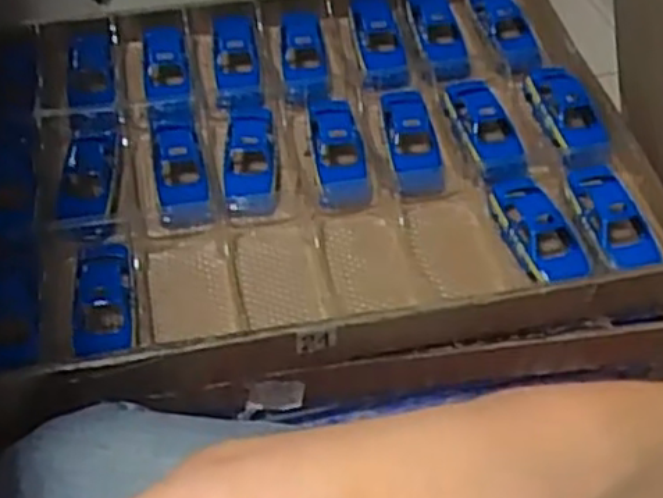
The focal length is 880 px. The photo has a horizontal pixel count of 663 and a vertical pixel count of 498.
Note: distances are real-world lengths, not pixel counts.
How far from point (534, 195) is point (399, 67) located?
216 mm

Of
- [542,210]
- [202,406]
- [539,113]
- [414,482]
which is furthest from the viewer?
[539,113]

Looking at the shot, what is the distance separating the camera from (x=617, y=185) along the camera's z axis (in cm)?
84.7

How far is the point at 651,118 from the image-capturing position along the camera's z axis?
32.95 inches

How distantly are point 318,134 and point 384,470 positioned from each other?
727 mm

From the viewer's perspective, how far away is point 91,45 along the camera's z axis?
0.947 metres

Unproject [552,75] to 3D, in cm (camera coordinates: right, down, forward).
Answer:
(23.6, -18.5, 95.1)

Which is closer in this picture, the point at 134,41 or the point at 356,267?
the point at 356,267

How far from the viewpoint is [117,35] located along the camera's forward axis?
3.170 ft

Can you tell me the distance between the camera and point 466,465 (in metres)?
0.181

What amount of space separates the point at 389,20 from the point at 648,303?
420 millimetres

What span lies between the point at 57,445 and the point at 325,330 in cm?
25.7

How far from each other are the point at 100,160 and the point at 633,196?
20.48 inches

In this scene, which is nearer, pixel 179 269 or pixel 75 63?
pixel 179 269

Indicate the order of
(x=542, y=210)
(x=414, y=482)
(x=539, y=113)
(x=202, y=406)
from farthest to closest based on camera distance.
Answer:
(x=539, y=113)
(x=542, y=210)
(x=202, y=406)
(x=414, y=482)

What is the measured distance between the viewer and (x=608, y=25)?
1603mm

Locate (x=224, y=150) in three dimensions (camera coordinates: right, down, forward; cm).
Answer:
(-10.7, -9.8, 88.5)

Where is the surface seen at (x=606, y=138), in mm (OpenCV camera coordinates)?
(271, -109, 877)

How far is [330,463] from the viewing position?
184 mm

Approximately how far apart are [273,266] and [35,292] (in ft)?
0.688

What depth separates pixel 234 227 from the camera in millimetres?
835

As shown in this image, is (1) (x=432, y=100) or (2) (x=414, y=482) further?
(1) (x=432, y=100)

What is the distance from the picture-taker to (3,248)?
29.52 inches
